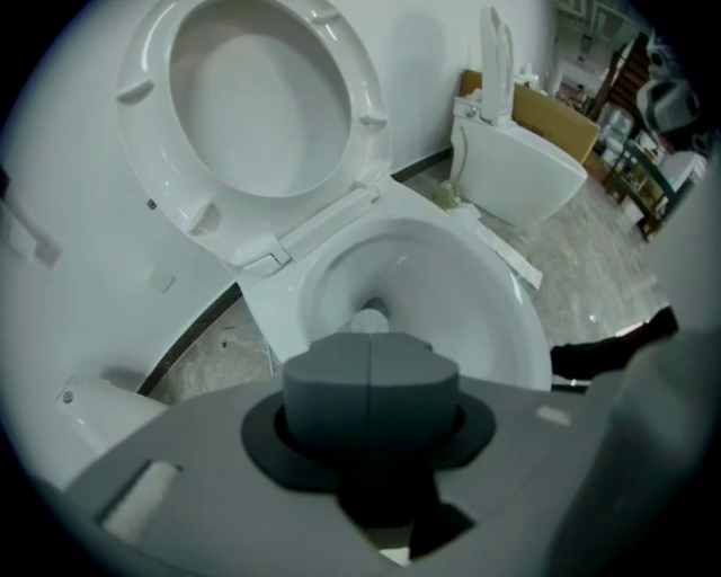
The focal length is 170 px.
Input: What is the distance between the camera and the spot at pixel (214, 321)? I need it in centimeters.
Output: approximately 65.4 cm
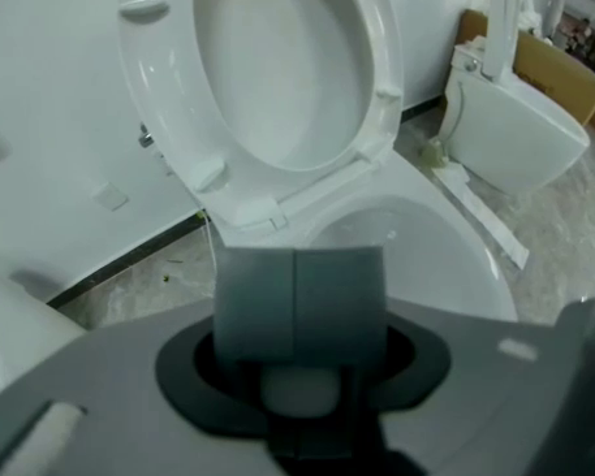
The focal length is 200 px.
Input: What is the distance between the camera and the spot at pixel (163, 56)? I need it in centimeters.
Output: approximately 10.0 cm
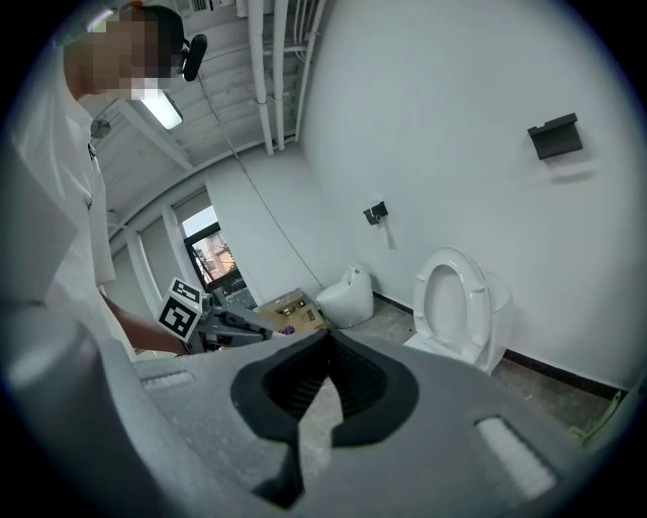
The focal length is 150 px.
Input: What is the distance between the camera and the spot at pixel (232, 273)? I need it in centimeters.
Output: approximately 215.2 cm
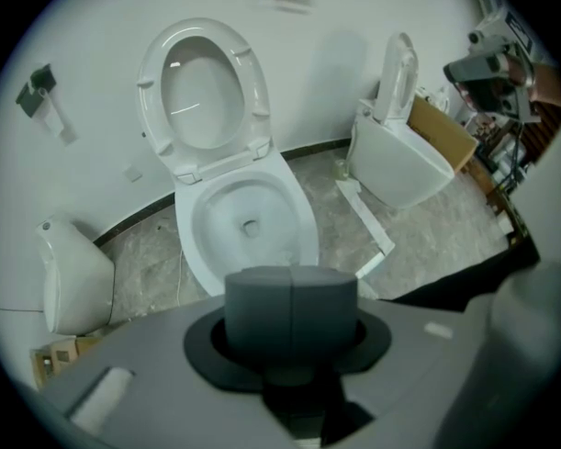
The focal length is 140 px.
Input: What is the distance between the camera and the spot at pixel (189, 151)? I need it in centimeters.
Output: approximately 32.0 cm
